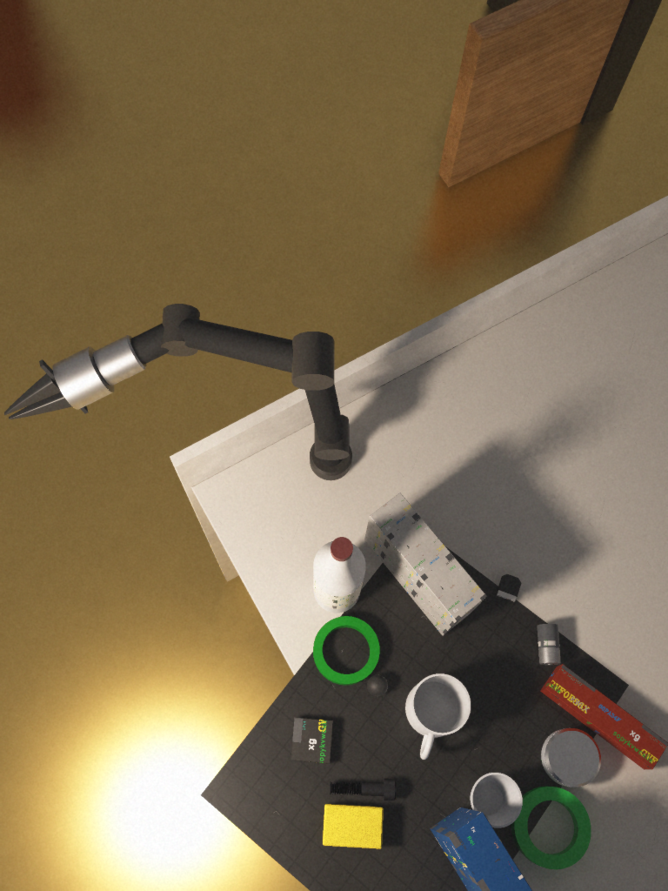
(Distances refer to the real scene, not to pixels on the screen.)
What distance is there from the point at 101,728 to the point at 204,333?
4.210 ft

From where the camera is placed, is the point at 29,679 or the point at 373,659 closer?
the point at 373,659

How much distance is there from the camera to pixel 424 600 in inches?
57.67

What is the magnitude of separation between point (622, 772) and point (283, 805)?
0.522 metres

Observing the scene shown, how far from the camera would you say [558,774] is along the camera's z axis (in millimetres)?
1419

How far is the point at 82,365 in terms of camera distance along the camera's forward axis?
135.6 cm

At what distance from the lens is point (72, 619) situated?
2316mm

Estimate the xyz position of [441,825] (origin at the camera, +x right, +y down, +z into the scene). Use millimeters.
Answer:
(156, 552, 1375)

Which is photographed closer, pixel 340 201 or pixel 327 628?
pixel 327 628

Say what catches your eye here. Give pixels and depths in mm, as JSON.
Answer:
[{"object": "plug", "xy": [509, 587], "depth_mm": 1534}, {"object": "sponge", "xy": [352, 826], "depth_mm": 1386}]

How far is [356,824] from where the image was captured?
138.7 centimetres

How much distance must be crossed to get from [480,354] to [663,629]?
1.822 ft

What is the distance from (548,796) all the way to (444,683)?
222 mm

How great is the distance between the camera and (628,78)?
113.54 inches

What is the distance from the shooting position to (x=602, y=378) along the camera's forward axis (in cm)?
167.2

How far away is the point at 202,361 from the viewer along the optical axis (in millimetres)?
2548

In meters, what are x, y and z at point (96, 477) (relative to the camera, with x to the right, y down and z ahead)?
(-0.611, 0.082, 2.436)

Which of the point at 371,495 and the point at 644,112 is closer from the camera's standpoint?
the point at 371,495
